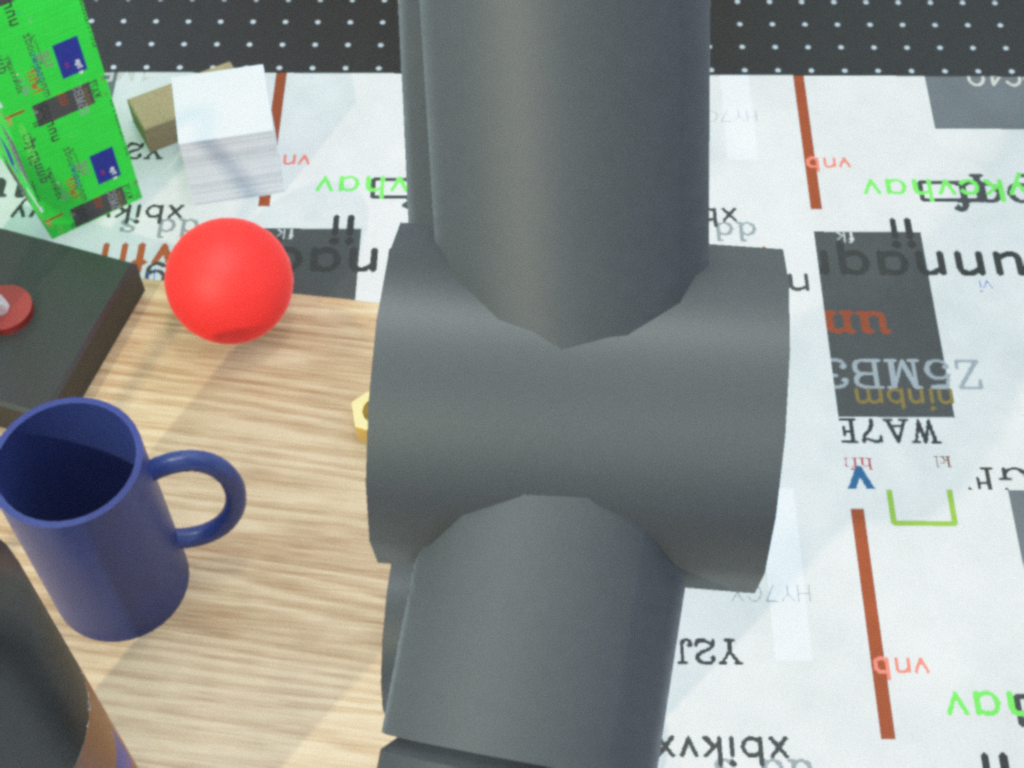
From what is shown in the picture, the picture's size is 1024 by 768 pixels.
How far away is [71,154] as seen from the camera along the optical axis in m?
0.822

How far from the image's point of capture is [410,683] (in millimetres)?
280

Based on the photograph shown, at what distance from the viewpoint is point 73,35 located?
76.7 centimetres

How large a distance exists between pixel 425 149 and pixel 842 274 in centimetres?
52.3

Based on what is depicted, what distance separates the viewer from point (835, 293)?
837 mm

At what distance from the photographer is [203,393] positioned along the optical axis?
800 millimetres

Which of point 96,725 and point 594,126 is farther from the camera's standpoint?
point 96,725

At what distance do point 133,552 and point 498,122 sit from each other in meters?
0.453

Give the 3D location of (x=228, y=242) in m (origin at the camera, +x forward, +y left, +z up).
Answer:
(0.772, 0.144, 0.072)

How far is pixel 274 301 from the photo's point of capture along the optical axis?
784mm

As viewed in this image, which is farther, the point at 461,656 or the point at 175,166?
the point at 175,166

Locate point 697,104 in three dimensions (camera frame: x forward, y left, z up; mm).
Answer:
(271, -33, 50)

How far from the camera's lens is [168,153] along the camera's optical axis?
89.7cm

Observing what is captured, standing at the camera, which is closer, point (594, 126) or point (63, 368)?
point (594, 126)

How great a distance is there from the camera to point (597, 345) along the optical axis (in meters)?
0.274

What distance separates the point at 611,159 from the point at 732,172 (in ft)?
2.102

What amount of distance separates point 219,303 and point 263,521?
0.369ft
